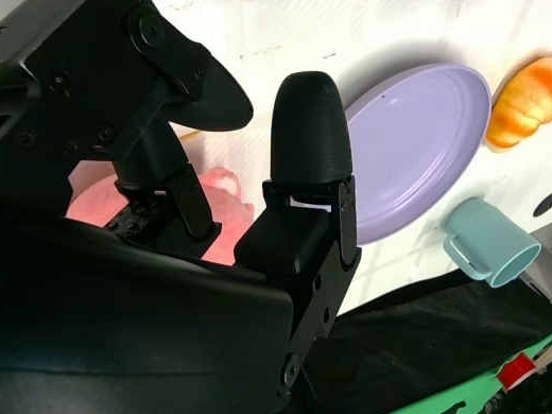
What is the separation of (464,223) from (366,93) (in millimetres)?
284

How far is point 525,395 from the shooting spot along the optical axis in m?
3.825

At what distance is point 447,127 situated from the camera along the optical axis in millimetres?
379

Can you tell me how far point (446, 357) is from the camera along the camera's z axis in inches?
35.23

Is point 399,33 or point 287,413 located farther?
point 287,413

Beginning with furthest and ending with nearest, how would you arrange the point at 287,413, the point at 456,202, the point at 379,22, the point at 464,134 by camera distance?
the point at 287,413
the point at 456,202
the point at 464,134
the point at 379,22

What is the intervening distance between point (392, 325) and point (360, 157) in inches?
26.87

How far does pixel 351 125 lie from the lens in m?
0.325

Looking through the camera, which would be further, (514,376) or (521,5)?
(514,376)

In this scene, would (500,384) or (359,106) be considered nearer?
(359,106)

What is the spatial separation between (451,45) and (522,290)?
3.068 feet

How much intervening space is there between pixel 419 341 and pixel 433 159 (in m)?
0.640

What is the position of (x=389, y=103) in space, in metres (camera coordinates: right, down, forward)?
(0.090, -0.083, 0.328)

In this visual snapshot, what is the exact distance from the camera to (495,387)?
1078 millimetres

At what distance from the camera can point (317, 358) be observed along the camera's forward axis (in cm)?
88.1

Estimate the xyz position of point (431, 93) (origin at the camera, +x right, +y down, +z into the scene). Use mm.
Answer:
(128, -93, 336)

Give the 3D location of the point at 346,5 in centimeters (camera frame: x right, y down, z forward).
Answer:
(4.6, -13.1, 26.7)

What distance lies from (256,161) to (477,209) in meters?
0.323

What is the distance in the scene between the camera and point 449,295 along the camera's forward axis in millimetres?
989

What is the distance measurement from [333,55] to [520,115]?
0.688 feet

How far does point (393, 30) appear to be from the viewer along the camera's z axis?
0.971 feet

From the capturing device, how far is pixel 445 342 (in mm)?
920

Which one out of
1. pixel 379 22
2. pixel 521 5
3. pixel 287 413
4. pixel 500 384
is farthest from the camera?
pixel 500 384
